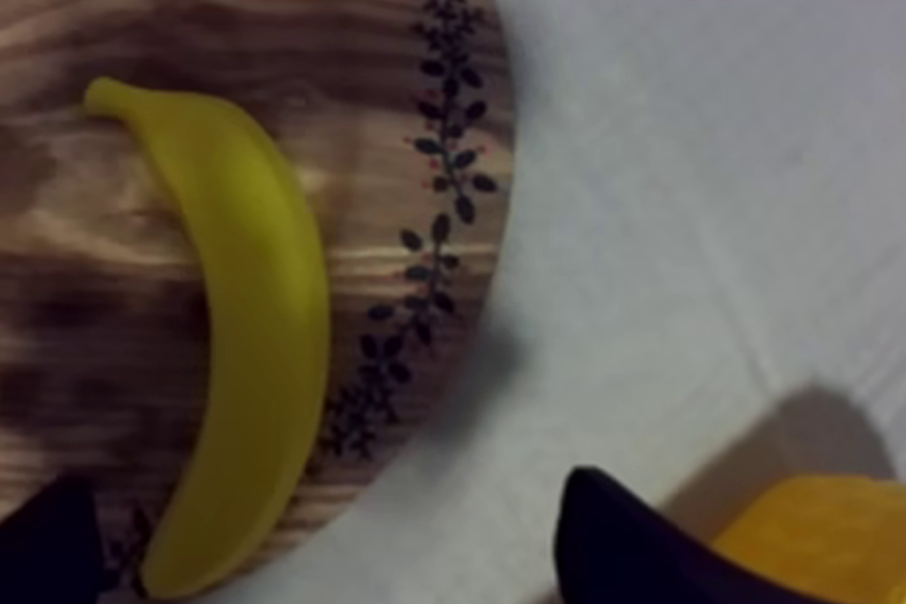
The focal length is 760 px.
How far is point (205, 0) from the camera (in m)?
0.207
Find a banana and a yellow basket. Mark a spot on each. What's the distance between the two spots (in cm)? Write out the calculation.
Banana: at (216, 158), depth ≈ 18.4 cm
Yellow basket: at (873, 544), depth ≈ 18.2 cm
Difference in the image plane ≈ 21.9 cm
Depth difference = 18.4 − 18.2 = 0.2 cm
Total distance = √(difference in the image plane² + depth difference²) = √(21.9² + 0.2²) = 21.9 cm
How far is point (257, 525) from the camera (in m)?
0.191
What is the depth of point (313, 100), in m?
0.215
